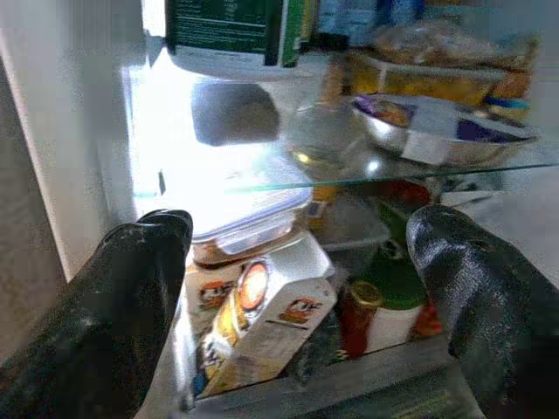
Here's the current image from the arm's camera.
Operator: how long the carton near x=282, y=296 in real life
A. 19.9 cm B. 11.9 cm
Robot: A
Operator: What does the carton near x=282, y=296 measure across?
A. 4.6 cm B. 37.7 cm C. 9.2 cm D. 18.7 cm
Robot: C
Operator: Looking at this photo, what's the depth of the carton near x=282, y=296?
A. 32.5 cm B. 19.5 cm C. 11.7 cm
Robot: A
